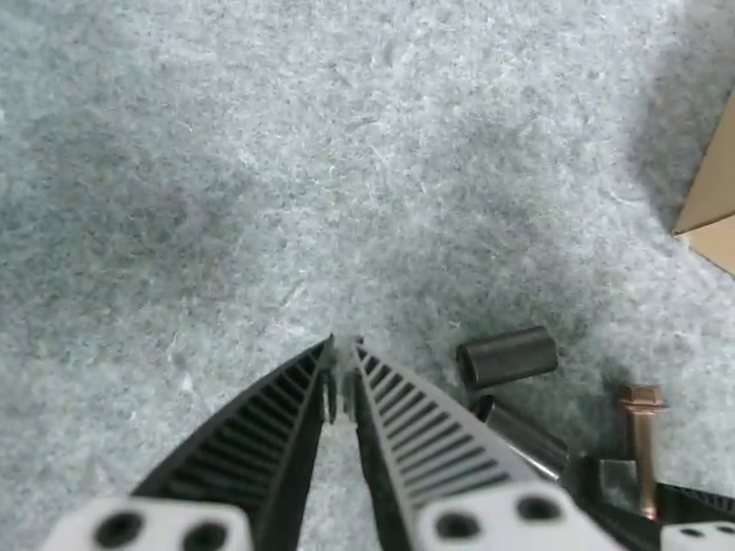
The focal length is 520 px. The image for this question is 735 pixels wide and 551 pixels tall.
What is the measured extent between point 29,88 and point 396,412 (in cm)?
18.9

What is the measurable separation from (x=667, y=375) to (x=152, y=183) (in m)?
0.22

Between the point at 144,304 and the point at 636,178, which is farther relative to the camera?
the point at 636,178

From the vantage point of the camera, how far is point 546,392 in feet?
0.67

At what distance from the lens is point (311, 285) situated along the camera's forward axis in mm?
196

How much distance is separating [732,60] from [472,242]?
17.1 cm

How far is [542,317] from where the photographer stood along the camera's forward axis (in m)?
0.21

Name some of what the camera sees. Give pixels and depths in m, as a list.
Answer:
- bolt (642, 441): 0.194 m

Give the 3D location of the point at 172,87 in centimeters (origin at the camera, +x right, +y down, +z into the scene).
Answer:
(-7.7, -7.3, 20.4)

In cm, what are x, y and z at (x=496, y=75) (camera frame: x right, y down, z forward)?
(5.6, -8.8, 22.9)

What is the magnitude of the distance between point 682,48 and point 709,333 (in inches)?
5.43

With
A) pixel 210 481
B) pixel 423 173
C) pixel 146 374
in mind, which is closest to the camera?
pixel 210 481

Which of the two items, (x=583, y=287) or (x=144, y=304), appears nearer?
(x=144, y=304)

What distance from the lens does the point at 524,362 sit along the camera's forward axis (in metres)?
0.19

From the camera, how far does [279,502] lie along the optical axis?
84mm

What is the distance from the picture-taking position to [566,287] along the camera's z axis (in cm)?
21.4

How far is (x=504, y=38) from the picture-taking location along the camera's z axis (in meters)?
0.23

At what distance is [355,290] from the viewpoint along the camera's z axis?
0.652ft
